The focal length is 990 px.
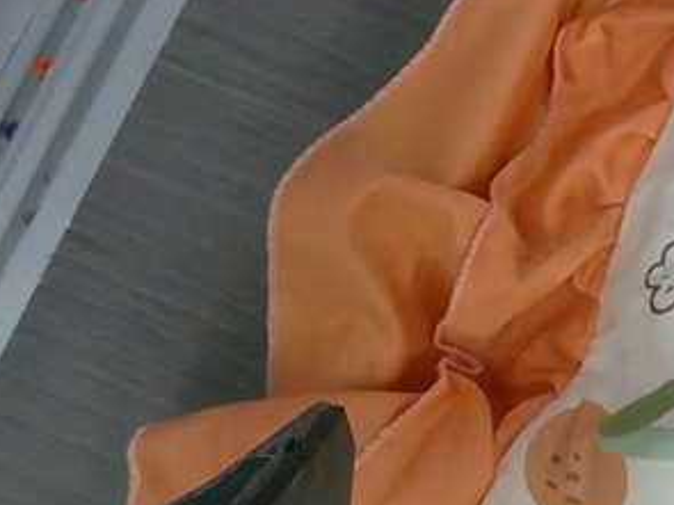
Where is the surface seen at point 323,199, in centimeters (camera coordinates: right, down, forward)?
(-0.3, -1.6, 31.5)

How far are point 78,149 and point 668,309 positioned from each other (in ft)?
0.948

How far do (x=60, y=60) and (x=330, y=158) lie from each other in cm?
22.1

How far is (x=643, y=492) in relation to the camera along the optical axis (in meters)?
0.246

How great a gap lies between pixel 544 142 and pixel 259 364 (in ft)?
0.547

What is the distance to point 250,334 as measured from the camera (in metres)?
0.423

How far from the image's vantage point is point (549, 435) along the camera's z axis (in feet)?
0.895

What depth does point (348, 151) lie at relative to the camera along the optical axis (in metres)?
0.318

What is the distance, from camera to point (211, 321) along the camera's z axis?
42.7cm

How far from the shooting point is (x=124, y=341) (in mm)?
430

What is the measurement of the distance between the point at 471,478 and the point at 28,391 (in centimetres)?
21.6

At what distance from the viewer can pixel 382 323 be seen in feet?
1.015

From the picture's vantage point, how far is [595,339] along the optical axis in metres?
0.275

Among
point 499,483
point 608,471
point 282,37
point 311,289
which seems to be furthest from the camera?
point 282,37

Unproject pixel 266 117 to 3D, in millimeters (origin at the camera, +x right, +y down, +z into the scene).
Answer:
(-27, -57, 441)

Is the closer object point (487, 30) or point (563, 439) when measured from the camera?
point (563, 439)

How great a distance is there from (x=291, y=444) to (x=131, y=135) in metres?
0.333

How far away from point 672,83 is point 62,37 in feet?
0.998

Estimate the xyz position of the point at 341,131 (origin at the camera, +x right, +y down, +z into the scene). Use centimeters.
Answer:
(0.3, -3.8, 32.4)

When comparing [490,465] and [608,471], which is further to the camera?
[490,465]

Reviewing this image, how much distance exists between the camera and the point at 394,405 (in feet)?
0.992

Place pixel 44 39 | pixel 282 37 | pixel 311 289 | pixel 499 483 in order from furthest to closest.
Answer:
pixel 44 39
pixel 282 37
pixel 311 289
pixel 499 483

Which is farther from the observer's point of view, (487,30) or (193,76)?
(193,76)
